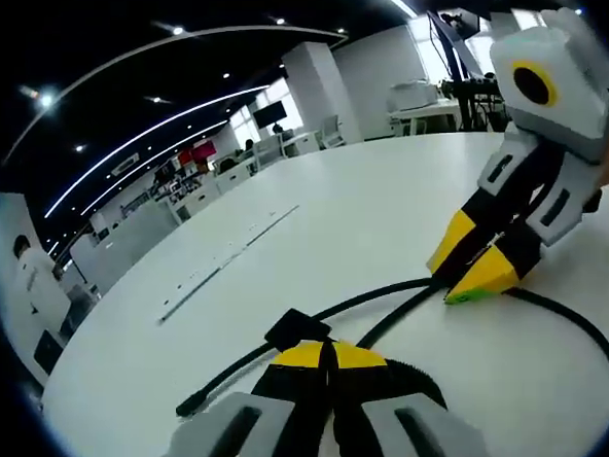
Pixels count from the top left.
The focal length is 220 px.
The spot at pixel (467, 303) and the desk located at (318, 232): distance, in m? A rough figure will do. About 0.19 m, straight-line.
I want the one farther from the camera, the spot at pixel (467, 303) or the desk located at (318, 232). The desk located at (318, 232), it's more distant.
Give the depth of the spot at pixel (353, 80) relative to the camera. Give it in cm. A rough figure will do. About 431 cm.
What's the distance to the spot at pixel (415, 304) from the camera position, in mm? 123 mm or so.
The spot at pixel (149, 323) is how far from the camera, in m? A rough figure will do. It's about 0.24 m away.
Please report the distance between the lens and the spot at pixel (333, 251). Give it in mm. Estimated at 218 mm.
